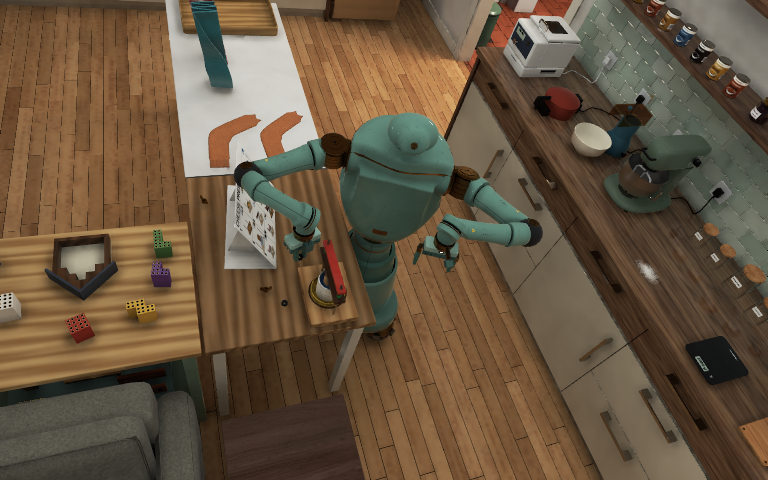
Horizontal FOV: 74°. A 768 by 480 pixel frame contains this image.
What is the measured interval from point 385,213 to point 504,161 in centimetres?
128.1

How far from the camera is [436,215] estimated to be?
3.381 metres

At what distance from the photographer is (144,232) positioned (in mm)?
1911

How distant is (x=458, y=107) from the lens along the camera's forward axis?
332.0 cm

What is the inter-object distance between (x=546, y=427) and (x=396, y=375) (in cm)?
83.5

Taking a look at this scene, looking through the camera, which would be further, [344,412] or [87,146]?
[87,146]

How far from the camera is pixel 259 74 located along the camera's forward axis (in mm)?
2627

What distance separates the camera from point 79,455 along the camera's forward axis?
1456 mm

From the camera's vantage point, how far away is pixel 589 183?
2484 millimetres

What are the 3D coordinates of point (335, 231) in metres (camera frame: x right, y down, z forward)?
(-0.204, -0.036, 2.135)

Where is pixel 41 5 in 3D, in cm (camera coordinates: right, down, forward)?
(-253.5, -173.6, 375.2)

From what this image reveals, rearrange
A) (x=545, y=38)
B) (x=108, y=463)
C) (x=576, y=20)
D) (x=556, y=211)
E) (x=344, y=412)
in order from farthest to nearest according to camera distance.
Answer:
(x=576, y=20) > (x=545, y=38) > (x=556, y=211) > (x=344, y=412) > (x=108, y=463)

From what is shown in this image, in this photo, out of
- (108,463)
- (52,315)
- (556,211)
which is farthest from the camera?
(556,211)

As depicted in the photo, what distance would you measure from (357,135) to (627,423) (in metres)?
1.751

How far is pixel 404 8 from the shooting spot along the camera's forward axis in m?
4.882

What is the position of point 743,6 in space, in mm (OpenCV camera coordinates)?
(1578, -1025, 2224)

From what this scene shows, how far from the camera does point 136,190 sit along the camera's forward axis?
9.769 ft

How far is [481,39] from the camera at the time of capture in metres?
4.637

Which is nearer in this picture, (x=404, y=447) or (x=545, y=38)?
(x=404, y=447)

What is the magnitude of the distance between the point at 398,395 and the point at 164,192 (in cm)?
180.0

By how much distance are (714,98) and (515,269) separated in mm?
1279

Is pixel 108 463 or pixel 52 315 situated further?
pixel 52 315

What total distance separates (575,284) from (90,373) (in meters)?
2.075
